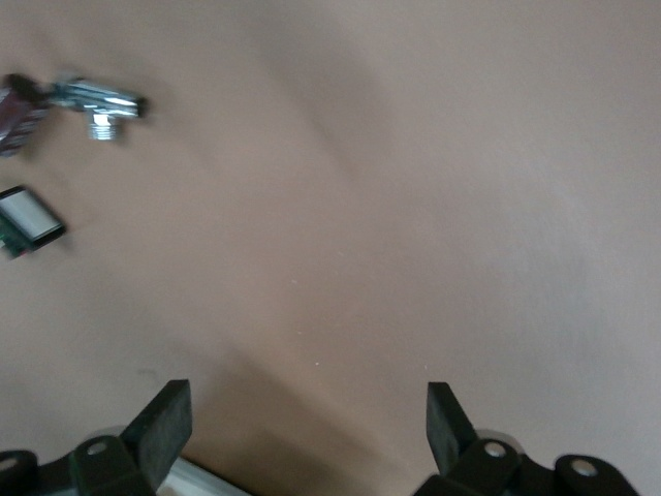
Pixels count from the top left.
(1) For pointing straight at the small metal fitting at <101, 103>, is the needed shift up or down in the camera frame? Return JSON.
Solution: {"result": "up"}
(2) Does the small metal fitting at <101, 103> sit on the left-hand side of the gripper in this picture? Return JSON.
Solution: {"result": true}
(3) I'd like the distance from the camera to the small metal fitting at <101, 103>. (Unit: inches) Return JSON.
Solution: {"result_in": 10.7}
